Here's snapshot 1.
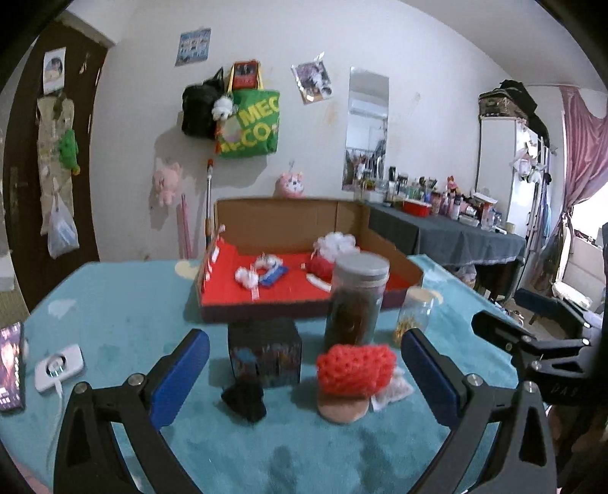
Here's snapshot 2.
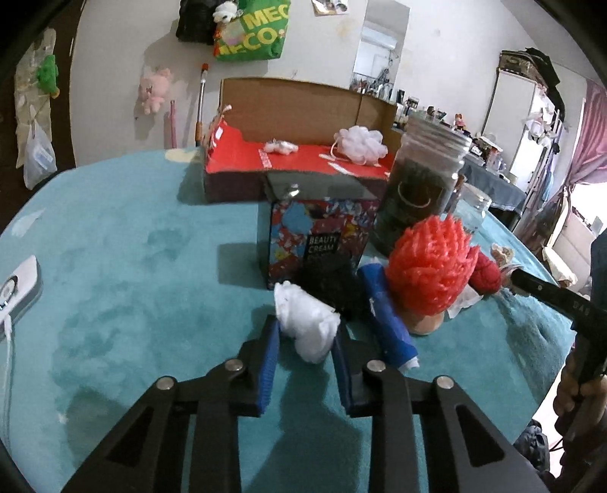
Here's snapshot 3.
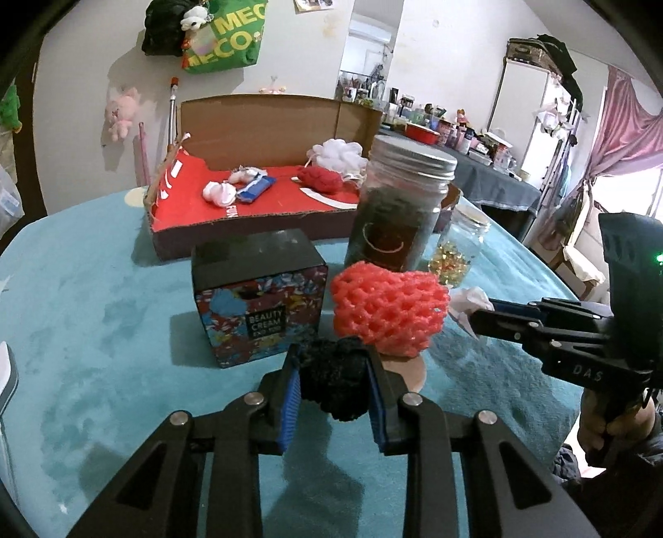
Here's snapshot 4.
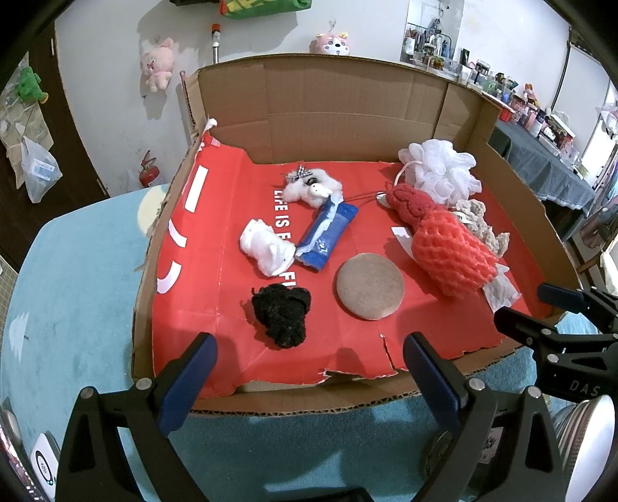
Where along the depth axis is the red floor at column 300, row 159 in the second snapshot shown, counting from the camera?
361 mm.
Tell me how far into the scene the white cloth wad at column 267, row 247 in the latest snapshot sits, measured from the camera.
174 mm.
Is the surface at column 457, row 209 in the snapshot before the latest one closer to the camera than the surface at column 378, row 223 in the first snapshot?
Yes.
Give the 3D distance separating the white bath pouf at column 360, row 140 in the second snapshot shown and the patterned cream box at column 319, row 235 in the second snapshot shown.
345 mm.
